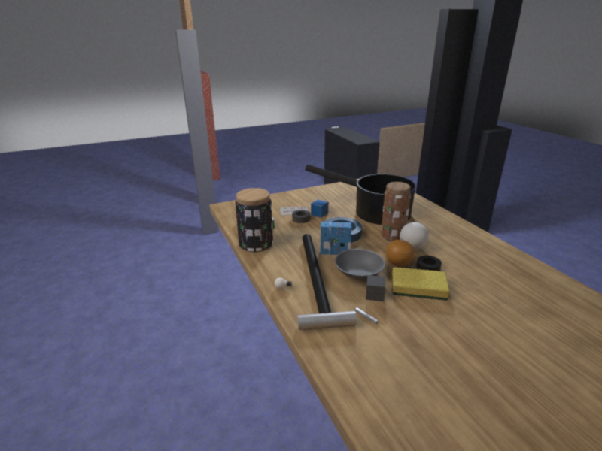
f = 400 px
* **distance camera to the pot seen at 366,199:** 113.5 centimetres
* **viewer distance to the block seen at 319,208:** 117.9 centimetres
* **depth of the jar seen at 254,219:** 96.9 centimetres
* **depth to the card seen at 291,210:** 123.9 centimetres
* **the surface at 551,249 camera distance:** 247.6 centimetres
